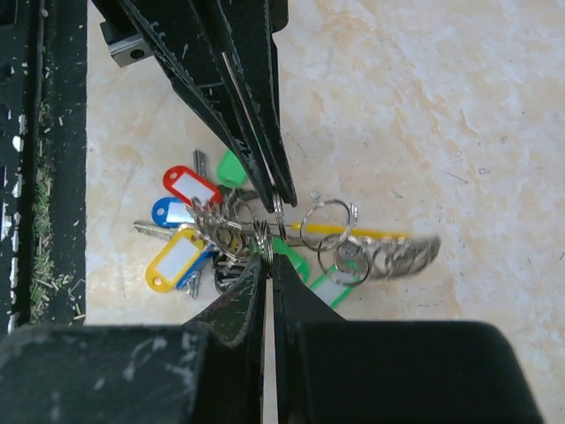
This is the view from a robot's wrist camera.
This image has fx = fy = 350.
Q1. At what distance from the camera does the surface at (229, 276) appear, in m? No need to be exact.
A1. 0.23 m.

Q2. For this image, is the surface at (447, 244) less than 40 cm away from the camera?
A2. Yes.

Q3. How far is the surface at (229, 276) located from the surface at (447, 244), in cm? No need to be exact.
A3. 17 cm.

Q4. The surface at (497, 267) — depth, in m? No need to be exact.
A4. 0.27 m.

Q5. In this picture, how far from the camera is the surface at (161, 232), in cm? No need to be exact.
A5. 24 cm.

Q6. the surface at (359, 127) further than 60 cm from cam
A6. No.

